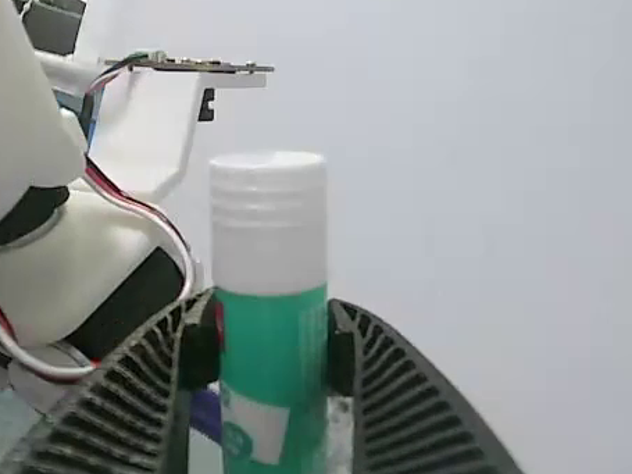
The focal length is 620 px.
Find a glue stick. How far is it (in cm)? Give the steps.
Location: (267, 260)
Edges: (224, 338), (327, 337)
Span in the image = sqrt((327 - 224)**2 + (338 - 337)**2) = 103 px
True span ~ 1.9 cm
Depth = focal length * true span / span in the image = 620 * 1.9 / 103 = 11.4 cm
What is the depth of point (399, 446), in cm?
8.5
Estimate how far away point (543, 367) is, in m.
0.45
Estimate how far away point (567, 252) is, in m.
0.44
